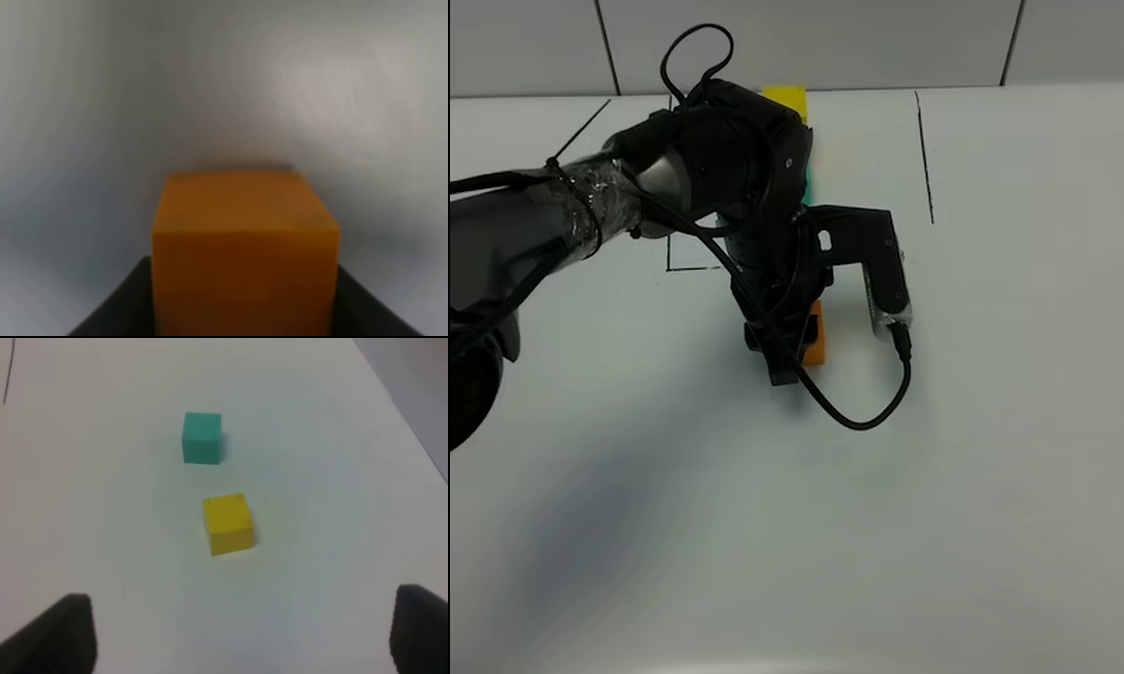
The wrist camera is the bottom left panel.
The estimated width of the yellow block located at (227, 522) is 44 millimetres.
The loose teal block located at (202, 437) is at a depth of 471 millimetres.
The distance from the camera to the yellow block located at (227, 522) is 397 millimetres.
